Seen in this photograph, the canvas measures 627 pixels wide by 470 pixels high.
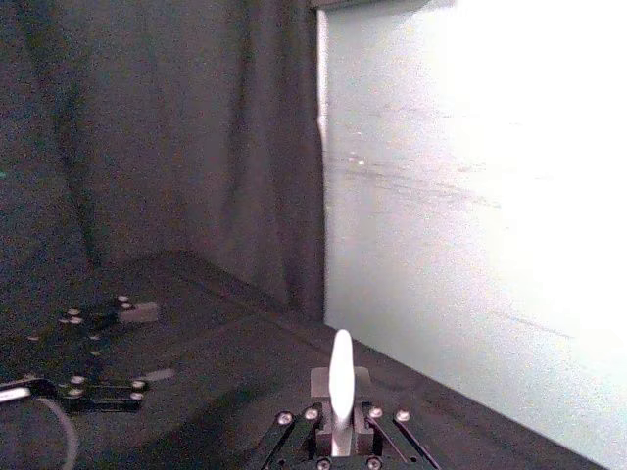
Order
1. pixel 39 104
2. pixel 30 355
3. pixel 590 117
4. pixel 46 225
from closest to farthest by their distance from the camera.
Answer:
pixel 30 355 → pixel 590 117 → pixel 39 104 → pixel 46 225

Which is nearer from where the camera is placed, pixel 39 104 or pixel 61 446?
pixel 61 446

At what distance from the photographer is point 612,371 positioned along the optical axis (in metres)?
0.58

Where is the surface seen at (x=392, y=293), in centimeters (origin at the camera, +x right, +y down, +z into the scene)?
(17.1, 12.4, 82.6)

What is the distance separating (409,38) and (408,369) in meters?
0.55

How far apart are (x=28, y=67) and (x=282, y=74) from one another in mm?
423

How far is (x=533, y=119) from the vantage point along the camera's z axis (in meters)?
0.57

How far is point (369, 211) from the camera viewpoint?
816 millimetres

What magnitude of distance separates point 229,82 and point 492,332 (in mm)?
682

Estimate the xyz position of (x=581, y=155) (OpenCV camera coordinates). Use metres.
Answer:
(0.380, -0.114, 0.541)

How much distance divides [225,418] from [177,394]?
70 millimetres

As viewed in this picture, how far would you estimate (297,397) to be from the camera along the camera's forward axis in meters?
0.42

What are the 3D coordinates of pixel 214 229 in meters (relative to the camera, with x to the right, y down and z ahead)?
(-0.214, -0.013, 0.840)

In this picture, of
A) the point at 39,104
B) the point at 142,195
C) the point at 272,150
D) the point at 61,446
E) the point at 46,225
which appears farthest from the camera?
the point at 272,150

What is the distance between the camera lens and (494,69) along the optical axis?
23.10 inches

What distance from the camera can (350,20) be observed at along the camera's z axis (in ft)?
2.40

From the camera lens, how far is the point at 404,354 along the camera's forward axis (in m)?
0.85

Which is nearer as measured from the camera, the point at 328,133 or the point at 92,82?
the point at 92,82

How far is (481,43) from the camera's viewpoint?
1.937 ft

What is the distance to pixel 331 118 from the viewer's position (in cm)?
82.5

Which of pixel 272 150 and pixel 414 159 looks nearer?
pixel 414 159

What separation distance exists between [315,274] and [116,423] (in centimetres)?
56.5

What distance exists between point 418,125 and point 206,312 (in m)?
0.49
